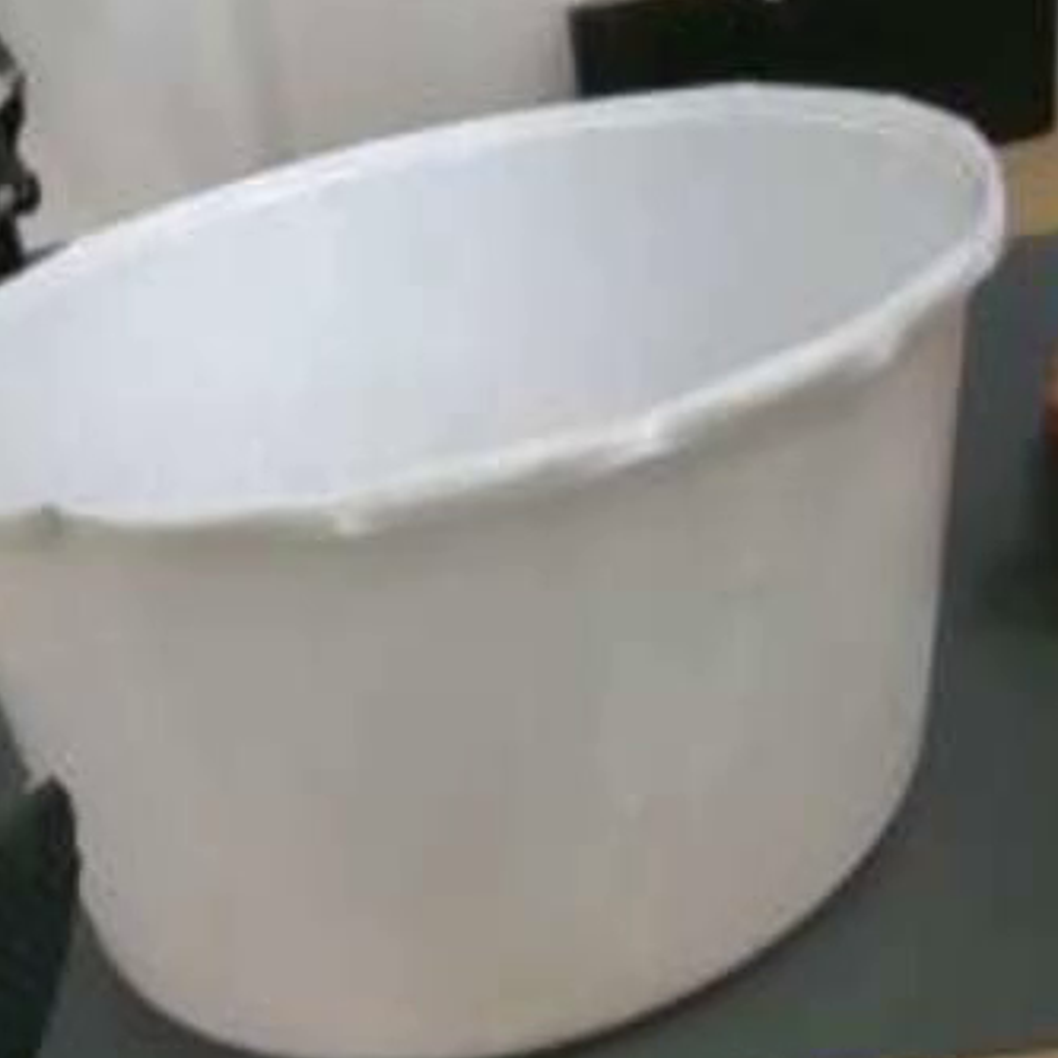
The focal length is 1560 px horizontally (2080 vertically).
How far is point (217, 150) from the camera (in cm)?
87.1
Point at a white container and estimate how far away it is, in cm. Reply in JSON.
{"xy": [443, 509], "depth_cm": 22.3}
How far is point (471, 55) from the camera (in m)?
0.839
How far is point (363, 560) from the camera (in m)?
0.230
